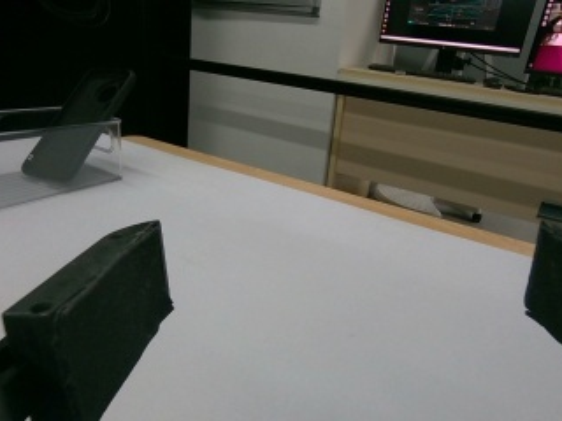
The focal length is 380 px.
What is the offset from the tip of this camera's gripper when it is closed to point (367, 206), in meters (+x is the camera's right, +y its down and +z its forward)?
(0.105, -0.013, 0.420)

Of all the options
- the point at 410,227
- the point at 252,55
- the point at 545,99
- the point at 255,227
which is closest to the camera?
the point at 255,227

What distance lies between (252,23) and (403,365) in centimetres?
161.7

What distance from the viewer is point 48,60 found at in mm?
1178

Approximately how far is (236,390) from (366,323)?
103 millimetres

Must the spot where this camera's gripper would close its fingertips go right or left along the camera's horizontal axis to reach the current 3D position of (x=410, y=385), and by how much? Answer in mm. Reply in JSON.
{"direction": "right", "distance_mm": 57}

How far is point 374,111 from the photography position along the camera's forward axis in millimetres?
1459

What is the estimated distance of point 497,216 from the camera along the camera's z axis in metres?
2.087

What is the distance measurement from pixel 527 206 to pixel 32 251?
1.423 metres

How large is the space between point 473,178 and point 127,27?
134.8cm

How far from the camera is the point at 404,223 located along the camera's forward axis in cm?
43.4

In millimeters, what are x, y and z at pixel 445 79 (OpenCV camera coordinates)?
(660, -526, 1478)

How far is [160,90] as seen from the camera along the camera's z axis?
1595mm

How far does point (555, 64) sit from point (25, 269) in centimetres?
177.7

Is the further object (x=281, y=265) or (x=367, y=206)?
(x=367, y=206)

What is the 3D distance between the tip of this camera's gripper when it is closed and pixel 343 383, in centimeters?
14.1

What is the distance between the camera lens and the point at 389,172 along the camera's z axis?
1.506m

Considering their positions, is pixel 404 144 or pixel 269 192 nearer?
pixel 269 192

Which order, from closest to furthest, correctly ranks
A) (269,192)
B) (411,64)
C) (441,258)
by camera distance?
(441,258) < (269,192) < (411,64)

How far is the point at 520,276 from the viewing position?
34.1 centimetres

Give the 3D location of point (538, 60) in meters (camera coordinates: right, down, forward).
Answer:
(1.027, -0.600, 1.434)

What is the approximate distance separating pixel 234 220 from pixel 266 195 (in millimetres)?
83

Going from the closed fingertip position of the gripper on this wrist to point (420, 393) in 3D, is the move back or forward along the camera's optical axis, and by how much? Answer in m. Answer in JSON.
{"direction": "forward", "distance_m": 0.100}

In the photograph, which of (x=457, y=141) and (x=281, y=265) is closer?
(x=281, y=265)

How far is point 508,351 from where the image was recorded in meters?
0.246

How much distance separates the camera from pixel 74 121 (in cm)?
48.4

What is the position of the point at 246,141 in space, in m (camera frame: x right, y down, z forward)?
(-0.152, -0.318, 1.771)
